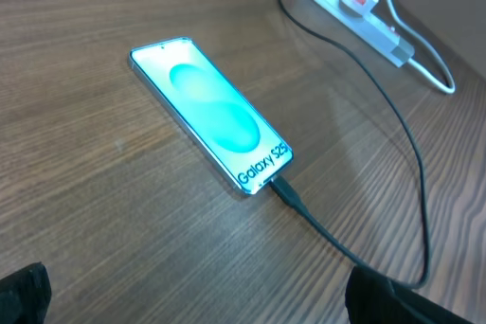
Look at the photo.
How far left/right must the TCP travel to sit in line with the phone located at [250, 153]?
right: 0.037 metres

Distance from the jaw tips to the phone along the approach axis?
0.147 metres

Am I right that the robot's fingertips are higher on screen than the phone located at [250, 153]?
no

